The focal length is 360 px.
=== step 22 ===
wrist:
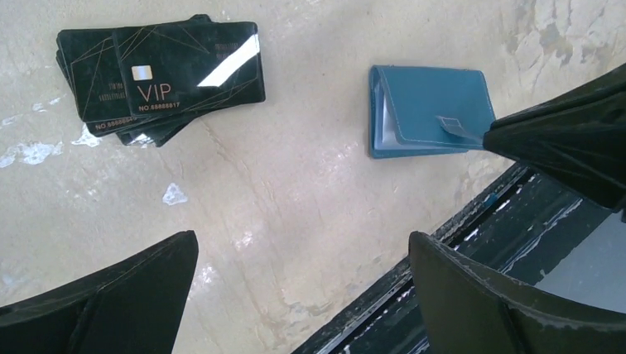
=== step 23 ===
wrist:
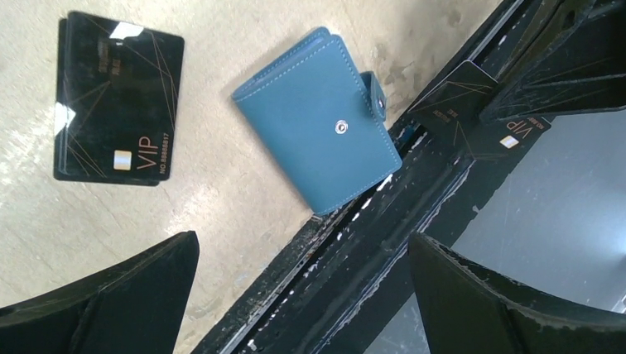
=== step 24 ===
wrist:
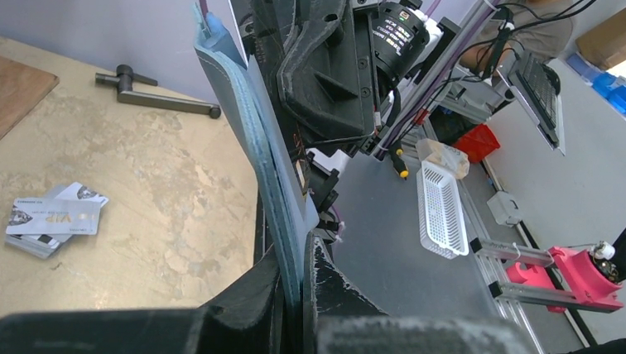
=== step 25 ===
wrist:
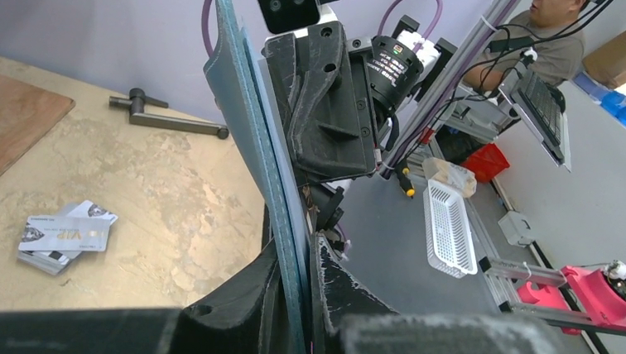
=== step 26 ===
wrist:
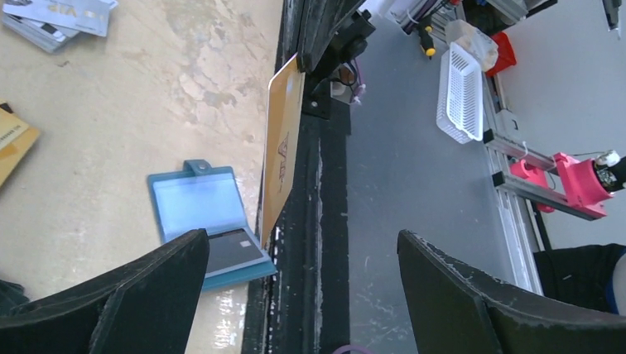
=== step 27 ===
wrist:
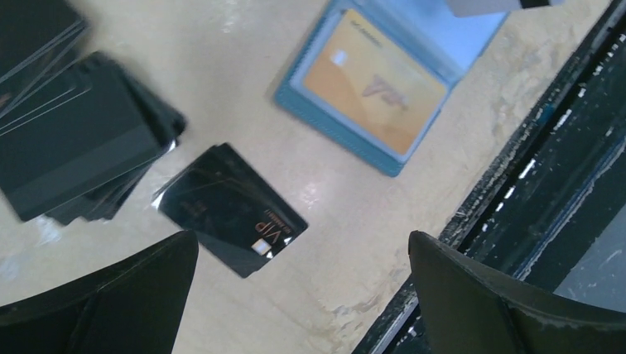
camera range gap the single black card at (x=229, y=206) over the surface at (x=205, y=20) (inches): 1.4
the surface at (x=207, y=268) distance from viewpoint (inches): 10.0
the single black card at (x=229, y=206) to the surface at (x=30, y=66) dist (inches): 5.1
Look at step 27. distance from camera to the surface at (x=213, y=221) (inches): 9.5
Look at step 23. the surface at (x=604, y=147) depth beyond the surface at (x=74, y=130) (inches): 8.3
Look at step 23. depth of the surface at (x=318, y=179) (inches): 9.5
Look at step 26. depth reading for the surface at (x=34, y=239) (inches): 13.1
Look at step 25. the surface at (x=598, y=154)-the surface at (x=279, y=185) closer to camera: surface at (x=279, y=185)
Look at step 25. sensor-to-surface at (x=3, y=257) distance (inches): 17.7
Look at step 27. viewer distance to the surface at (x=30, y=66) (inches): 7.2
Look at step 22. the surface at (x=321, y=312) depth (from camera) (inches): 12.9
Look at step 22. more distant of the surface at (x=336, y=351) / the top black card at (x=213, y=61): surface at (x=336, y=351)
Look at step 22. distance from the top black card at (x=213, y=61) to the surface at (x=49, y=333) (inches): 8.0
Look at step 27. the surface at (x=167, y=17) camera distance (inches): 7.9
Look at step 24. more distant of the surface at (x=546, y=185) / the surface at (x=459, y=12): surface at (x=546, y=185)
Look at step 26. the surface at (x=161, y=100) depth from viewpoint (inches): 18.0
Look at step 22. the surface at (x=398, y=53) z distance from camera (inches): 11.8
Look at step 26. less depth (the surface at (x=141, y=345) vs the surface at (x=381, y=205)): surface at (x=141, y=345)
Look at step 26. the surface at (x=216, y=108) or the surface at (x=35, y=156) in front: surface at (x=35, y=156)
